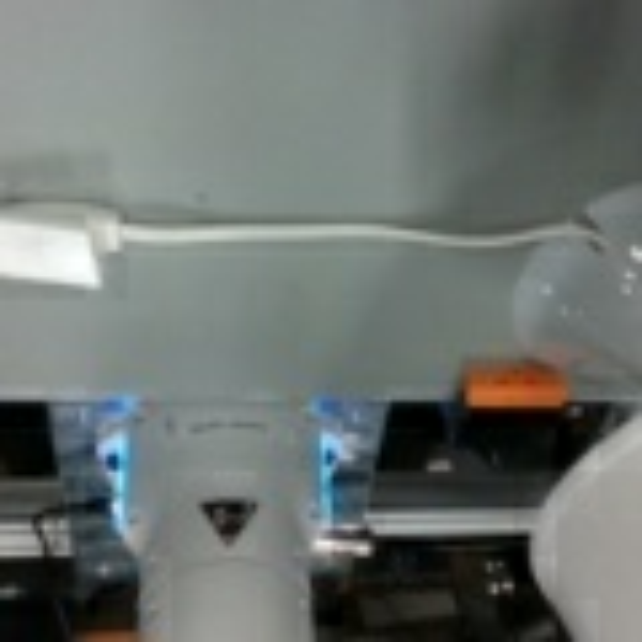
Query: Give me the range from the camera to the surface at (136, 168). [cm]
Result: 35.2
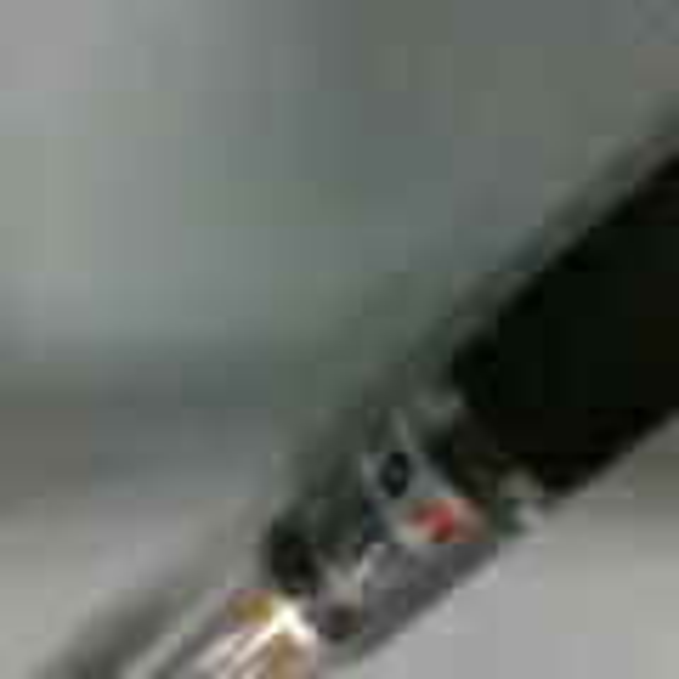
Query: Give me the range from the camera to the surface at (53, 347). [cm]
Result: 6.0
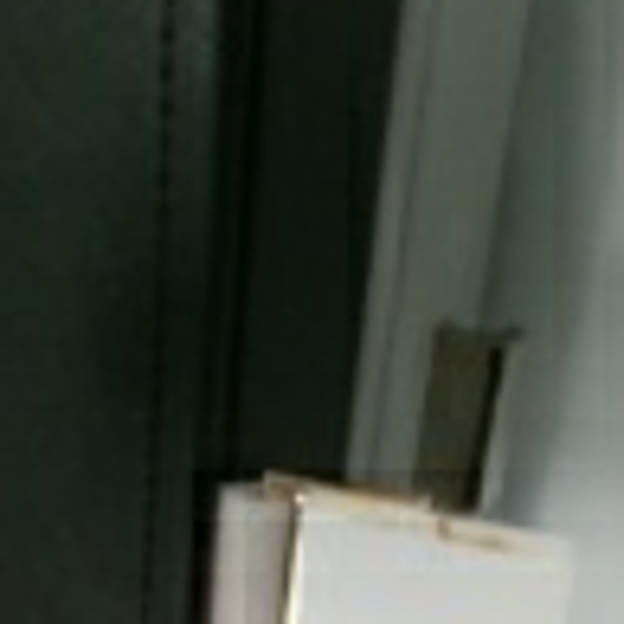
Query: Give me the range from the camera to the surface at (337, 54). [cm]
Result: 11.6
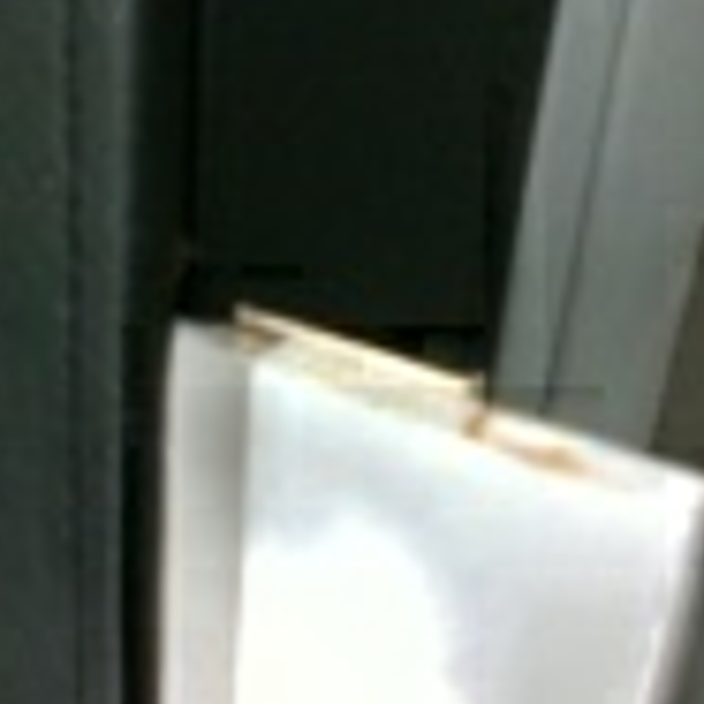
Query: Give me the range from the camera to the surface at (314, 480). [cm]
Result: 7.5
